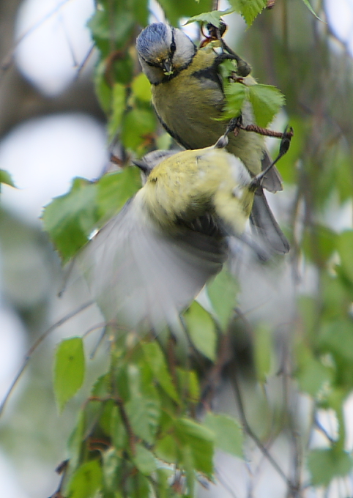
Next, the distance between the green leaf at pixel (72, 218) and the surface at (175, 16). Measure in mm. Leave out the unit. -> 103
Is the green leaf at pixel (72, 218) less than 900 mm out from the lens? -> Yes
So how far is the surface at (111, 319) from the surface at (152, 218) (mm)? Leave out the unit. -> 47
